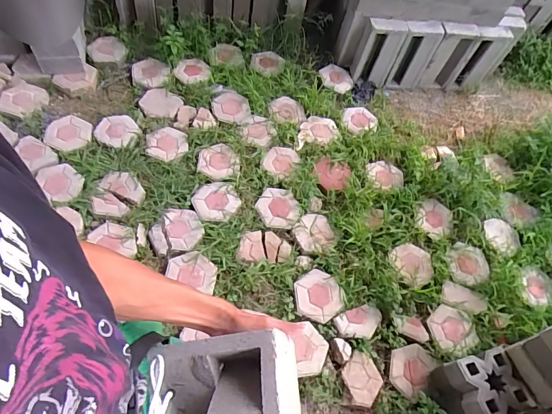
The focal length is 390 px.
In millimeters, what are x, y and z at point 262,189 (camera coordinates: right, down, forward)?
(-63, -78, 1730)

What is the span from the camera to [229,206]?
165.5cm

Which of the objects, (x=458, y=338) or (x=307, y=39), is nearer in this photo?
(x=458, y=338)

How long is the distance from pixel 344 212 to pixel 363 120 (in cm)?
58.2

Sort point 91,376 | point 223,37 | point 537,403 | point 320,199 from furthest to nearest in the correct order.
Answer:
point 223,37, point 320,199, point 537,403, point 91,376

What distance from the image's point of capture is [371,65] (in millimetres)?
2140

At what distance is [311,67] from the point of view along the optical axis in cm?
207.6

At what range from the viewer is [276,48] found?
6.690 feet

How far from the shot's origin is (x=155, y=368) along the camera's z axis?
1.737ft

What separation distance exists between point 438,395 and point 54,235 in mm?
1545

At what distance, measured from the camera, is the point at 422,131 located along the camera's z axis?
209.5 centimetres

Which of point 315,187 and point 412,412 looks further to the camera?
point 315,187

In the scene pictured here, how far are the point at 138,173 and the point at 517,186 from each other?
1.756 metres

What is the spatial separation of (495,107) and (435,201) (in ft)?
2.524

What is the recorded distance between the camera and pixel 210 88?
75.53 inches

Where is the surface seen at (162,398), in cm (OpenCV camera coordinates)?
(-15.3, 25.9, 52.2)

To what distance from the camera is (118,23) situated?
1.898 metres

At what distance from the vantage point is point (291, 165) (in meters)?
1.794

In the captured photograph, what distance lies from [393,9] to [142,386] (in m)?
1.932

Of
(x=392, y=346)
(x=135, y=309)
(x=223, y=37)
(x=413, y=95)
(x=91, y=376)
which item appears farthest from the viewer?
(x=413, y=95)

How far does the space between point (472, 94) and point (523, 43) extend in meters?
0.402

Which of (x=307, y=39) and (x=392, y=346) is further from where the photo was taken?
(x=307, y=39)

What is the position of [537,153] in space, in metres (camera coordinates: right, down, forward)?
(1.264, -0.259, 1.868)
